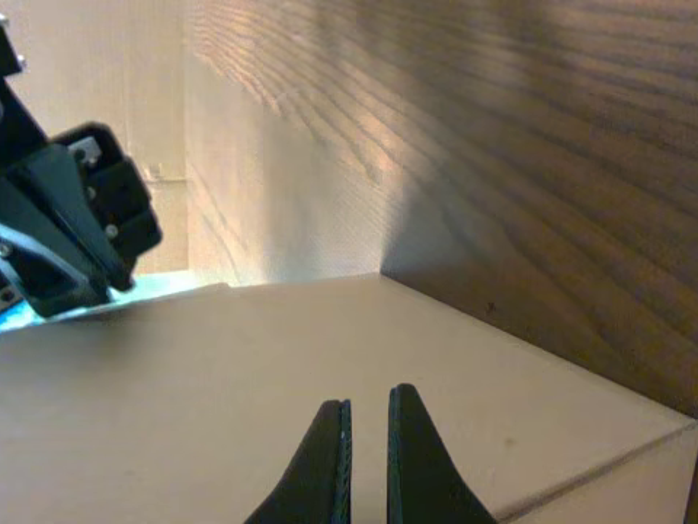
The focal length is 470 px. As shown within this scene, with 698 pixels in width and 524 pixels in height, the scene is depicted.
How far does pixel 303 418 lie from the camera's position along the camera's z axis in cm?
15.0

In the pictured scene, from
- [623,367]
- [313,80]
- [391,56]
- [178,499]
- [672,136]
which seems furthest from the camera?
[313,80]

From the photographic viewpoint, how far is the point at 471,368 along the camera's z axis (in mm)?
182

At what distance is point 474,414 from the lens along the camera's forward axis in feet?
0.497

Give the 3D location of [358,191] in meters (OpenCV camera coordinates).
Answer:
(0.006, -0.047, 0.317)

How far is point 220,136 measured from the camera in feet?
2.094

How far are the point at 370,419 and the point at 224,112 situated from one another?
1.765 feet

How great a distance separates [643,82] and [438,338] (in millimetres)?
122

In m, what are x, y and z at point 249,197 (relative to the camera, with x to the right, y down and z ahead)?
(-0.114, -0.074, 0.543)

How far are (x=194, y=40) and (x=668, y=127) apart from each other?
2.410 feet

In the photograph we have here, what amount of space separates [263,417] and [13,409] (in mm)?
81

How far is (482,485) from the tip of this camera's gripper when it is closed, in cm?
4.7

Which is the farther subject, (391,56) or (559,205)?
(391,56)

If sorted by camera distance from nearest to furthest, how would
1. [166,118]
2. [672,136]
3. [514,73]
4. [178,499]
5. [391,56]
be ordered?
[178,499]
[672,136]
[514,73]
[391,56]
[166,118]

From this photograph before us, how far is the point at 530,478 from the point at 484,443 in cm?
1.7

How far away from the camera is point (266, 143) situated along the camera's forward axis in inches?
18.50

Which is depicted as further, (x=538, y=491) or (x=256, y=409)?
(x=256, y=409)

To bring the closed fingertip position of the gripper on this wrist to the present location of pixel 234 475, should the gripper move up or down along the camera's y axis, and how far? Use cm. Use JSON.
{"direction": "down", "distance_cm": 2.2}

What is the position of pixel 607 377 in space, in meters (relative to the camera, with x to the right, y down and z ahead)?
(0.094, 0.042, 0.169)

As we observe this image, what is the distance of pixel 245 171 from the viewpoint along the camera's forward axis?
0.550 m

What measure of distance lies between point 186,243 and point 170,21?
41.6cm

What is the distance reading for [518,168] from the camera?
7.67 inches

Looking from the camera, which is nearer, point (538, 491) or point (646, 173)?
point (538, 491)

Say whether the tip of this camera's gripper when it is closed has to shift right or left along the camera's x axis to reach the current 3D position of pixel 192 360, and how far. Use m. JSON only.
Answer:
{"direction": "left", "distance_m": 0.062}

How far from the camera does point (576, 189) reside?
172 mm

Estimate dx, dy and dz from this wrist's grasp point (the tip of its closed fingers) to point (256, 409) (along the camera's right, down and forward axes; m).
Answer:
(-0.031, 0.014, 0.059)

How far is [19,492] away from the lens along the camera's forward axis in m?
0.117
